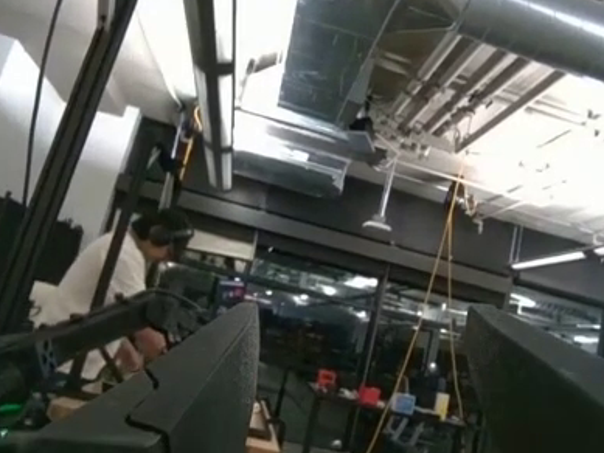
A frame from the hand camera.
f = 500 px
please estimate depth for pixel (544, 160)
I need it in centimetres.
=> The range from the camera to pixel (544, 160) is 392.5 centimetres.
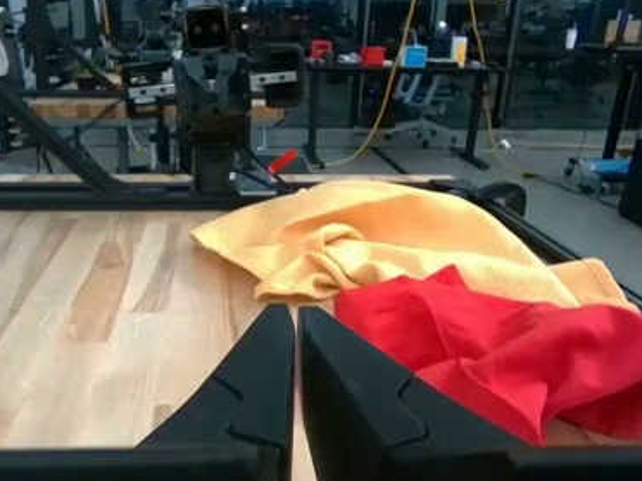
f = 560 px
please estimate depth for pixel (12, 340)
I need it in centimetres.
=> The range from the camera to pixel (12, 340) is 41.1 centimetres.
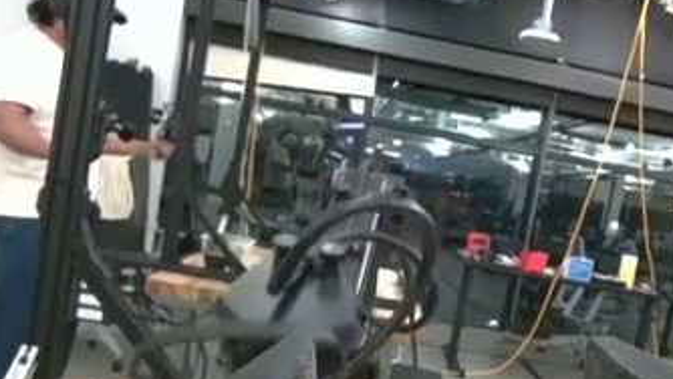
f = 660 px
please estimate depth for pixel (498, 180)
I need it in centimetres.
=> The range from the camera to pixel (498, 180) is 476.0 centimetres.
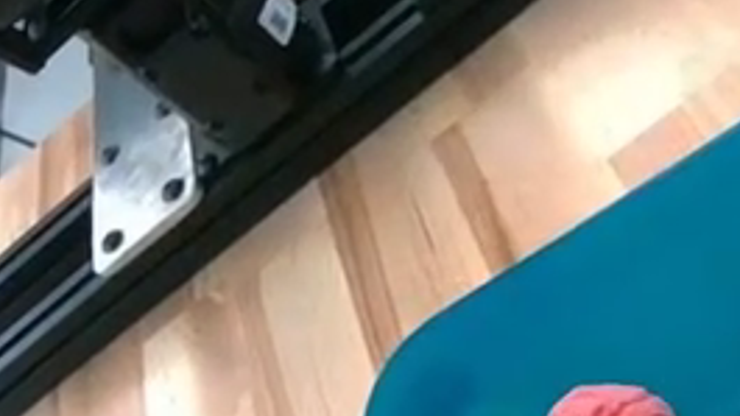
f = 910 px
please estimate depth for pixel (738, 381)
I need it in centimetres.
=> The range from the camera to pixel (738, 381) is 17.4 centimetres.
